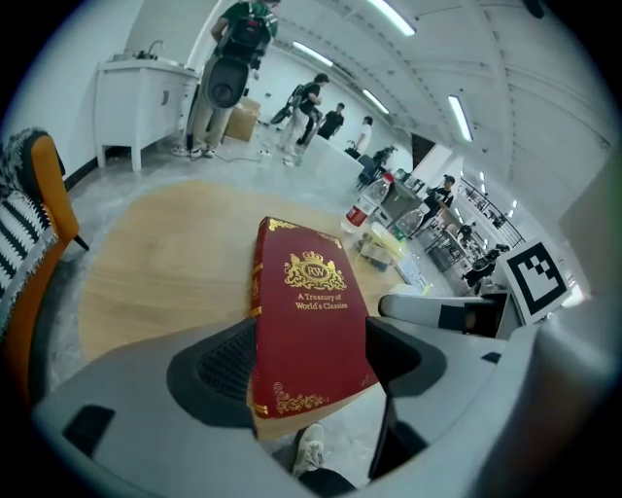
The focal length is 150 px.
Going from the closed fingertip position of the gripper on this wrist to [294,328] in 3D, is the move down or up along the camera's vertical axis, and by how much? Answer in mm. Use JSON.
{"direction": "down", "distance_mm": 40}

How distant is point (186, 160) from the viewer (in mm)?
967

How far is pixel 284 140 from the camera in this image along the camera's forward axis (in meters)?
2.372

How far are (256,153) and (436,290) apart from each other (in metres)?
3.731

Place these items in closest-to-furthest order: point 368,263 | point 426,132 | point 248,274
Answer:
point 248,274 < point 368,263 < point 426,132

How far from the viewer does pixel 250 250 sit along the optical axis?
24.8 cm

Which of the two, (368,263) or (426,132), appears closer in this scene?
(368,263)

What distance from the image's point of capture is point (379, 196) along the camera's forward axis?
16.22 inches

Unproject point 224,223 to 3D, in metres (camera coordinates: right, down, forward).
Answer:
(-0.166, -0.046, 0.256)

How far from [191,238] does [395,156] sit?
253.89 inches

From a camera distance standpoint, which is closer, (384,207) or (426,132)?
(384,207)

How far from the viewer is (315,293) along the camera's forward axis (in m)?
0.202

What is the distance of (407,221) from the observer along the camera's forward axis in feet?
1.393

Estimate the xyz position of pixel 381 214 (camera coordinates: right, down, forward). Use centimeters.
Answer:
(128.6, -60.7, 253.4)

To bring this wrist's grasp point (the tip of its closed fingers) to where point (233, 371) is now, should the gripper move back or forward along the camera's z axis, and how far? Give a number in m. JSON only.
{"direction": "back", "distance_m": 0.055}

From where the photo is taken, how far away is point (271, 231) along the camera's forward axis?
23.8 centimetres

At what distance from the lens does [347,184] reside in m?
2.587

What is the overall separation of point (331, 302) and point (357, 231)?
379 mm

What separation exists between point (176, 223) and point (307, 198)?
1.542 metres

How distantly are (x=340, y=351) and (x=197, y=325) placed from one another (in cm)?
17.8

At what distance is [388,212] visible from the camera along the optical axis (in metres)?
2.248

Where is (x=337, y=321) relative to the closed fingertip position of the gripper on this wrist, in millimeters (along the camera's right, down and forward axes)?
(28, 49, 78)

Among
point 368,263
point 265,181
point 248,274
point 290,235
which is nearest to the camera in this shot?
point 248,274

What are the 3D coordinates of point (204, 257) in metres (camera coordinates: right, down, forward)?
(-0.164, 0.015, 0.195)

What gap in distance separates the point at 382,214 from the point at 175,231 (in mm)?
2823

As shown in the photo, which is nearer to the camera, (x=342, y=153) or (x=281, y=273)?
(x=281, y=273)

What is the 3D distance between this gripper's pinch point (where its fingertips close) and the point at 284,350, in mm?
69
